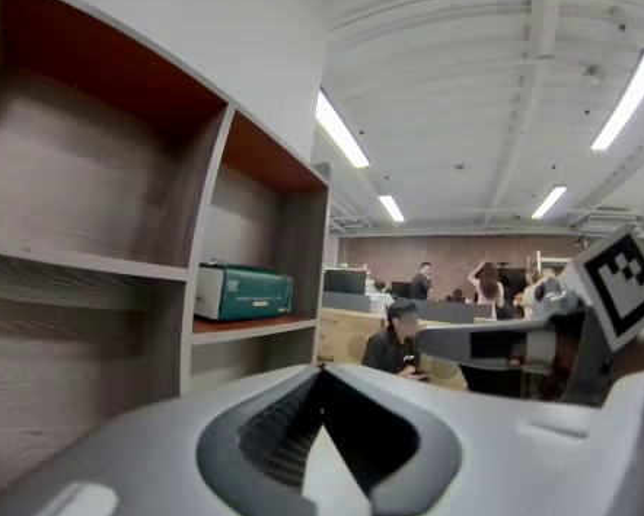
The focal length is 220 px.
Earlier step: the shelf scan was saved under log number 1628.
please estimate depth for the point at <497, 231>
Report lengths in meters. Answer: About 4.000 metres from the camera.
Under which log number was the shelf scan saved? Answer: Log number 1628.
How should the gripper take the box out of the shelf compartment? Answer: Grip it gently by its sides and pull it straight out without hitting the shelf dividers.
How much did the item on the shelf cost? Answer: Can't tell from the photo.
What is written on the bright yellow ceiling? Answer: The ceiling is white, not yellow, and no writing can be seen on it.
